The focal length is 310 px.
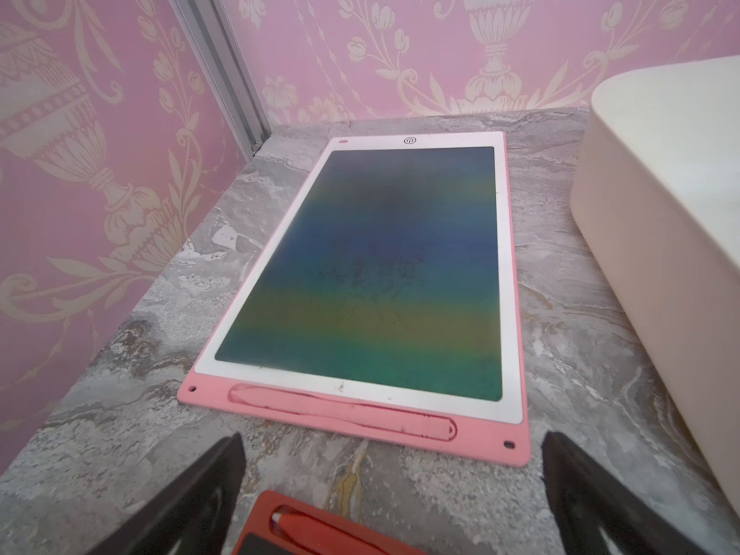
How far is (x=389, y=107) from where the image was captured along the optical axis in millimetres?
404

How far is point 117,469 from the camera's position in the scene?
171mm

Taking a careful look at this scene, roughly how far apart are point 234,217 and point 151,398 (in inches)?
6.27

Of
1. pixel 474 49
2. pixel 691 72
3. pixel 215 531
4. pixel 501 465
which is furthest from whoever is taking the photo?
pixel 474 49

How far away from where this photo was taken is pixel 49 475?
0.580ft

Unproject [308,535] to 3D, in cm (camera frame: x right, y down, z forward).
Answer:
(-2.5, 10.0, 13.3)

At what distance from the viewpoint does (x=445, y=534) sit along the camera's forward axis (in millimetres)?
127

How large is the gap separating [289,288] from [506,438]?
15.8 centimetres

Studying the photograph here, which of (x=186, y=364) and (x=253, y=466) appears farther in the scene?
(x=186, y=364)

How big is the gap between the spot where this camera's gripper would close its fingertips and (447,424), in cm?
6.2

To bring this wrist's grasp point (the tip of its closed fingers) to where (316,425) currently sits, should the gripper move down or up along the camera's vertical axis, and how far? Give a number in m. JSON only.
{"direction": "down", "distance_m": 0.021}

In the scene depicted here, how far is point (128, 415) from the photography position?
0.190 metres

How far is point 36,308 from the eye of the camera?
0.248m

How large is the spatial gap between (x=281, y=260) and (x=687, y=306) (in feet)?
0.761

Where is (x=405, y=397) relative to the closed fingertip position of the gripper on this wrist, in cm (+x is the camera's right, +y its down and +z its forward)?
(1.1, 0.8, 6.4)

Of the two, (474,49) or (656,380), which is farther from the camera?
(474,49)

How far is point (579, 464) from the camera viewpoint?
0.247ft

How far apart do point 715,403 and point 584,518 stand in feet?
0.255

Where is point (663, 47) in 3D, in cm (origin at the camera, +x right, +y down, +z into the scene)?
(30.5, -22.3, 29.6)

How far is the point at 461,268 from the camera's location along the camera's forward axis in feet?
0.673

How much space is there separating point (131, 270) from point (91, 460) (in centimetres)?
18.5

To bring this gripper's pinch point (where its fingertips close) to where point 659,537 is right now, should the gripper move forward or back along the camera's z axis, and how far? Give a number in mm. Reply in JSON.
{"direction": "back", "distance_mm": 40}

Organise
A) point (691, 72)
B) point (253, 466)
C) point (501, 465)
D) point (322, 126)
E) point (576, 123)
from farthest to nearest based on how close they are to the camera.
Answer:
point (322, 126)
point (576, 123)
point (691, 72)
point (253, 466)
point (501, 465)

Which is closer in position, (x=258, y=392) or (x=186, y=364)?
(x=258, y=392)

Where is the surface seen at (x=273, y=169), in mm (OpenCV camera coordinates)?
(-103, -110, 345)

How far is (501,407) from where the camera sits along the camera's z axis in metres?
0.147

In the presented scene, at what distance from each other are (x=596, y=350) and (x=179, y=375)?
24.2 cm
